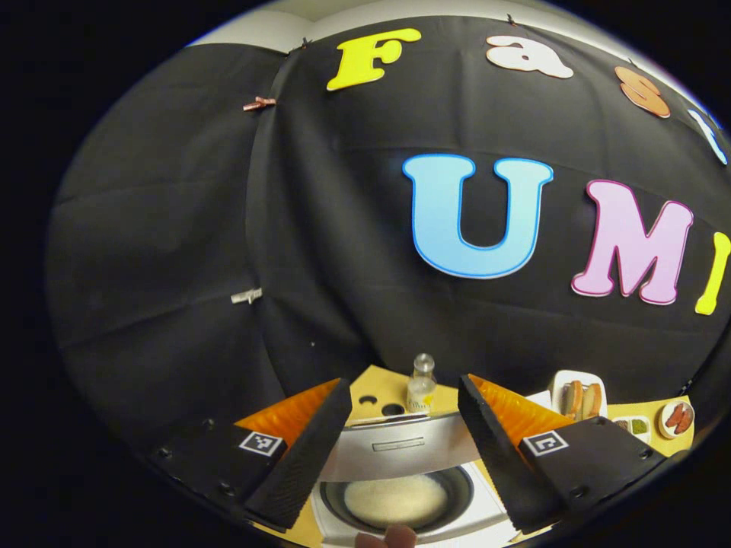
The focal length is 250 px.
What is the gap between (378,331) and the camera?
2.090 ft

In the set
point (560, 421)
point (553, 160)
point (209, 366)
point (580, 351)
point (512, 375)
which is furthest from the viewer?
point (209, 366)

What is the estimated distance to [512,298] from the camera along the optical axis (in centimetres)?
45.7

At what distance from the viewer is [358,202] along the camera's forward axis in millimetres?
564

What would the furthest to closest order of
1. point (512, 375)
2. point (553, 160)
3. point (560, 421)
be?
point (512, 375) → point (553, 160) → point (560, 421)

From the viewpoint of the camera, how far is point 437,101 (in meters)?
0.406

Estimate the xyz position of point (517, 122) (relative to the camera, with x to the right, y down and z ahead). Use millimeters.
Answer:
(304, -376, 343)

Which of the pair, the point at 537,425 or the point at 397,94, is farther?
the point at 397,94

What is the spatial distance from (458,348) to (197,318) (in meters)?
0.726

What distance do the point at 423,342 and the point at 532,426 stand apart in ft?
1.778

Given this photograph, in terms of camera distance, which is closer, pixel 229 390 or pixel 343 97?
pixel 343 97

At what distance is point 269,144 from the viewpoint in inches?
24.02

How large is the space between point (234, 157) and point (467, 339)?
86.7cm

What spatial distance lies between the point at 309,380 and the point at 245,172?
0.806 meters

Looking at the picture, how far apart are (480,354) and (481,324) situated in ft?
0.318

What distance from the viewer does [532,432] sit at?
6.0cm

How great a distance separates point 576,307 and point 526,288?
5.53 inches

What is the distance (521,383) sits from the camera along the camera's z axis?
486 millimetres

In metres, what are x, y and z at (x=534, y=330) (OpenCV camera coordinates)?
(0.384, 0.149, 0.445)

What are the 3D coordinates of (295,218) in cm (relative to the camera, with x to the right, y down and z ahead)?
(-20.1, -17.8, 65.5)

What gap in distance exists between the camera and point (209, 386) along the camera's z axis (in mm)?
587

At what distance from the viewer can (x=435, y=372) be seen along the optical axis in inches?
23.38

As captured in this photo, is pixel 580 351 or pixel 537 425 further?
pixel 580 351
